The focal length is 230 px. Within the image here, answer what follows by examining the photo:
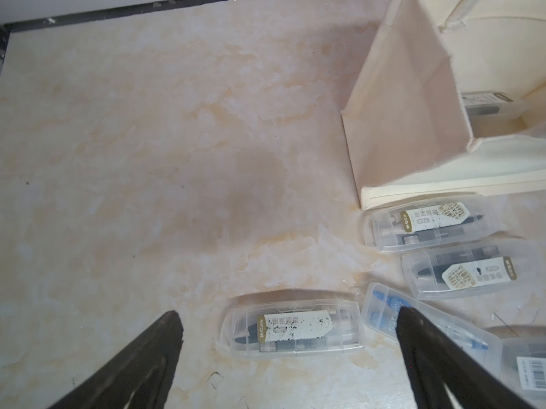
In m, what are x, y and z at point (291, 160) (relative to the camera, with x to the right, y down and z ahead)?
(0.024, -0.051, 0.281)

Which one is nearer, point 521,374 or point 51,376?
point 521,374

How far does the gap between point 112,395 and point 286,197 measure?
0.719ft

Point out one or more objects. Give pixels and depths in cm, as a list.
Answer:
- canvas bag (406, 117): 16.4 cm

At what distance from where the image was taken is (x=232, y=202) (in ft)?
0.90

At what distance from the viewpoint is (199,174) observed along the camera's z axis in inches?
11.27

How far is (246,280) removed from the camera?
25.3 cm

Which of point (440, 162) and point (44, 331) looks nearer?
point (440, 162)

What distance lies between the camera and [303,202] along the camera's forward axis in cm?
26.7

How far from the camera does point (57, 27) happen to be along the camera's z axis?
0.36 meters

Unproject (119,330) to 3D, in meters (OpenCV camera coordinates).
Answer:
(-0.159, 0.123, 0.253)

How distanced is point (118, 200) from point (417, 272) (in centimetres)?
34.7

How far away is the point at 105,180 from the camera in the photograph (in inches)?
11.59

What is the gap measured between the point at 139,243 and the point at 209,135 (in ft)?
0.48

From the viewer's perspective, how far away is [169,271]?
0.861 ft

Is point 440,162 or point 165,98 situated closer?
point 440,162

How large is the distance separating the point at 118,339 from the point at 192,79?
30.6 cm

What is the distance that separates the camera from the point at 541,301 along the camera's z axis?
223mm
